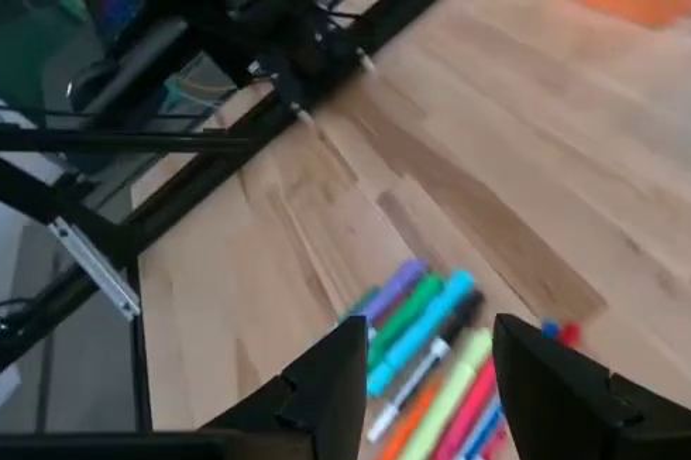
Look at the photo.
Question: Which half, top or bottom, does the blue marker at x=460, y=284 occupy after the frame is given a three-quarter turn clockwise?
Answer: Top.

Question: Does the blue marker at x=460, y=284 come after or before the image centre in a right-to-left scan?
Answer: Before.

